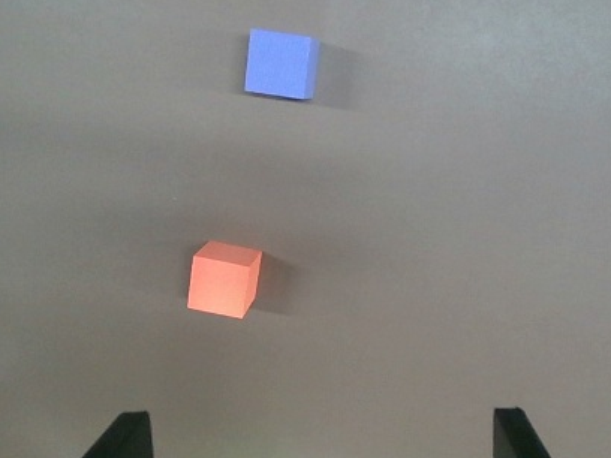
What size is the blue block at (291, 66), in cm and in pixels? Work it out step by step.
Actual size ≈ 6.7 cm
Opposite edges: (248, 59), (316, 70)
Size in the image = √((316 − 248)² + (70 − 59)²) = 69 px
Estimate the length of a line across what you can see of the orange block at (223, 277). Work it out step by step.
Actual size ≈ 7.6 cm
Opposite edges: (217, 312), (230, 245)
Size in the image = √((230 − 217)² + (312 − 245)²) = 68 px
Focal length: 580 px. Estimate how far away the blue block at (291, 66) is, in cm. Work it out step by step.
Depth = focal length × actual size ÷ size in the image = 580 × 6.7 ÷ 69 = 56.3 cm
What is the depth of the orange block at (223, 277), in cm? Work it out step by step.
Depth = focal length × actual size ÷ size in the image = 580 × 7.6 ÷ 68 = 64.8 cm
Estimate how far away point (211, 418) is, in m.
0.72
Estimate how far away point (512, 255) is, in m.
0.65
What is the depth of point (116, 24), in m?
0.63
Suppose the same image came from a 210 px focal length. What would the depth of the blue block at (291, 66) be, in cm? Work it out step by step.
Depth = focal length × actual size ÷ size in the image = 210 × 6.7 ÷ 69 = 20.4 cm
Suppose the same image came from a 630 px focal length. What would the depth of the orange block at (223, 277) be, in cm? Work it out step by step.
Depth = focal length × actual size ÷ size in the image = 630 × 7.6 ÷ 68 = 70.4 cm
